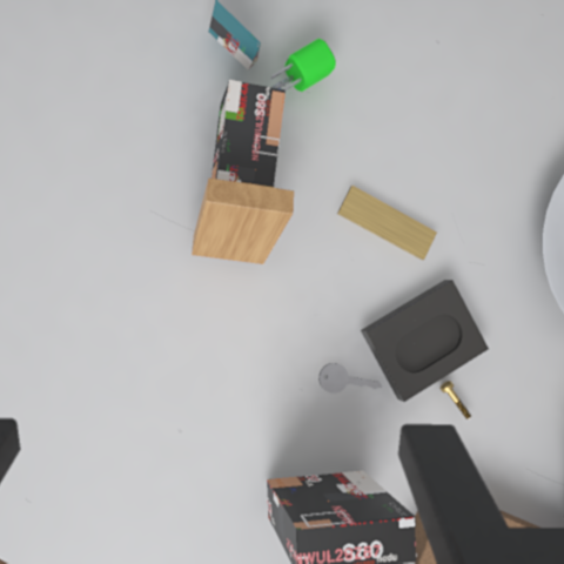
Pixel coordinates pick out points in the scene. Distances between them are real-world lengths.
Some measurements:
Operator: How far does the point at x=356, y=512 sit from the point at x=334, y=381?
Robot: 11.2 centimeters
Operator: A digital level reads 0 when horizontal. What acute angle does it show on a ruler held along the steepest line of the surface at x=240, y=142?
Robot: 0 deg
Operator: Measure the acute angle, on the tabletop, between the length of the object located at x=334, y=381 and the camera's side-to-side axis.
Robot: 20 deg
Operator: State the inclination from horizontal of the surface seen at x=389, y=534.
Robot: 0 deg
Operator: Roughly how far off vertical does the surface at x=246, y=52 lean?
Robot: 0 deg
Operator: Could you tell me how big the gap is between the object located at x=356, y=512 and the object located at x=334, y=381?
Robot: 6.4 centimeters
